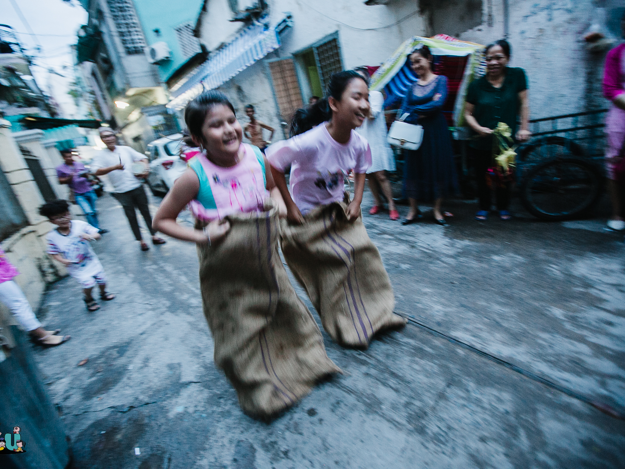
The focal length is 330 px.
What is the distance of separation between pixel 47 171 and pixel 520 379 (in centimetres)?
836

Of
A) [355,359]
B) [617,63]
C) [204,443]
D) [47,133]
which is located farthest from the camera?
[47,133]

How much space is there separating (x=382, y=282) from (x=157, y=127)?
21.0 metres

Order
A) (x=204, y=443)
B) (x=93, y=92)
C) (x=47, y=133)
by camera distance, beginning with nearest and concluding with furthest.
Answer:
1. (x=204, y=443)
2. (x=47, y=133)
3. (x=93, y=92)

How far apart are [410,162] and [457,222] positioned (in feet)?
2.96

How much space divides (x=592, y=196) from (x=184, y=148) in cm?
616

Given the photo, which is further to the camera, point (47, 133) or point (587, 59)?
point (47, 133)

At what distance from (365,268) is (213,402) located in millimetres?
1268

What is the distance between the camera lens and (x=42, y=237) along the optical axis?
4.68 metres

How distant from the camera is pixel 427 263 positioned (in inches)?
124

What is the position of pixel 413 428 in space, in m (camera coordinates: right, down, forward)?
(0.49, 0.94, 1.61)

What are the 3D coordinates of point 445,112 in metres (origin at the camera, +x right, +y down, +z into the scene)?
(1.83, -1.68, 4.55)

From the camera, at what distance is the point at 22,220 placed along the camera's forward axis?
4.42m

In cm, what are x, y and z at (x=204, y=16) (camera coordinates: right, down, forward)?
(-374, -753, 1142)

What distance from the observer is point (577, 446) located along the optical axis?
1414 millimetres

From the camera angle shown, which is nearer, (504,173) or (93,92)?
(504,173)

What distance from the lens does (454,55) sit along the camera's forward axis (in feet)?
13.3

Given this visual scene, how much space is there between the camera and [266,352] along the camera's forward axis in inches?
72.2

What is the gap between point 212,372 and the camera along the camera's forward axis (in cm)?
228

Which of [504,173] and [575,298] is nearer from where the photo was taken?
[575,298]

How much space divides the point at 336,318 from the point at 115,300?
286cm

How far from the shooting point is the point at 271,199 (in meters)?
1.65

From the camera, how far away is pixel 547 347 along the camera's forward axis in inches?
76.0
